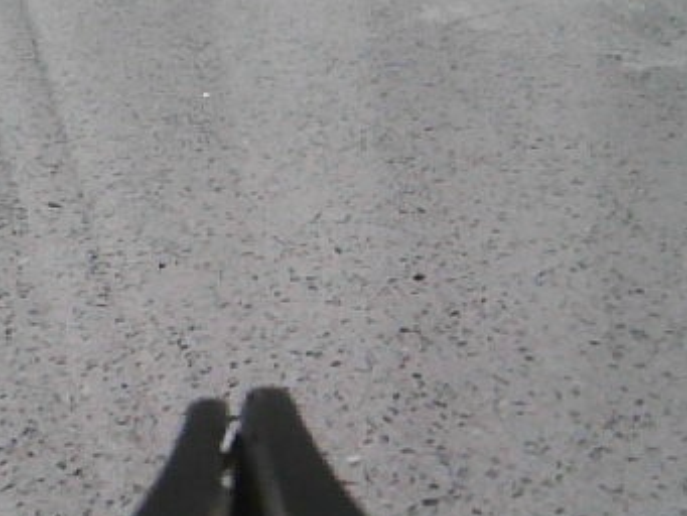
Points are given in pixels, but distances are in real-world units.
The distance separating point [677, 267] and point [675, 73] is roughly 137 millimeters.
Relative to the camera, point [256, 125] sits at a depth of 370 millimeters.
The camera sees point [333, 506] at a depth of 88 millimeters.
